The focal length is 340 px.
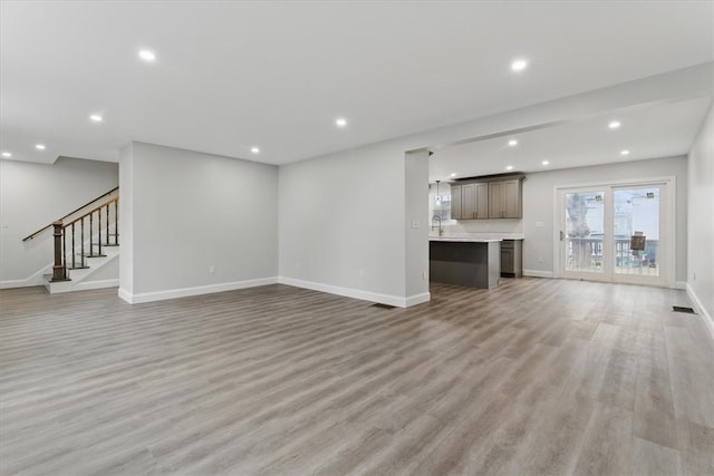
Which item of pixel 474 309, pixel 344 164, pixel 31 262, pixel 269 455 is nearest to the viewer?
pixel 269 455

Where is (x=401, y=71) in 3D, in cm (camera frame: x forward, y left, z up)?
(306, -40, 151)

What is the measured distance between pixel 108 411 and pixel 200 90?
2.94 m

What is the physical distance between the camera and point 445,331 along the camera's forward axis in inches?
152

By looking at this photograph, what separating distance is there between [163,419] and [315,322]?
7.40 ft

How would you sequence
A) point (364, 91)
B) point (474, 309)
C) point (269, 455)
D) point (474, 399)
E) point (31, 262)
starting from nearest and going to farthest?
point (269, 455) → point (474, 399) → point (364, 91) → point (474, 309) → point (31, 262)

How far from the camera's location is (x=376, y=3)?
2.15 m

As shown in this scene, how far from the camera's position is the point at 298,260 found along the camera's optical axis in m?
6.91

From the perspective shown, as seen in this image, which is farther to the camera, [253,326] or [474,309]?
[474,309]

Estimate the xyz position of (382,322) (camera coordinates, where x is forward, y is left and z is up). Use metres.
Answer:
(4.25, -0.32, -1.07)

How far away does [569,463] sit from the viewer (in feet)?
5.60

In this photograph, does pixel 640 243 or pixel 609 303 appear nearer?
pixel 609 303

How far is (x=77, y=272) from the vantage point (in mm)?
6426

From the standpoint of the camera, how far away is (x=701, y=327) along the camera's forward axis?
3.96 m

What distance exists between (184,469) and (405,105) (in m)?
3.71

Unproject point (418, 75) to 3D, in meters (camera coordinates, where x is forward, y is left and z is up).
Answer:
(3.12, -0.57, 1.51)

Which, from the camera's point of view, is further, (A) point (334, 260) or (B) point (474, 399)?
(A) point (334, 260)

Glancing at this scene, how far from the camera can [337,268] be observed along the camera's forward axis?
611cm

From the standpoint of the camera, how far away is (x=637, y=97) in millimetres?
3170

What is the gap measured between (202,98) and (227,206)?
3.08m

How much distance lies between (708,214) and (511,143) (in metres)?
2.57

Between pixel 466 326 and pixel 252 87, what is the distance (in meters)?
3.57

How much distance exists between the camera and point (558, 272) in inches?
314
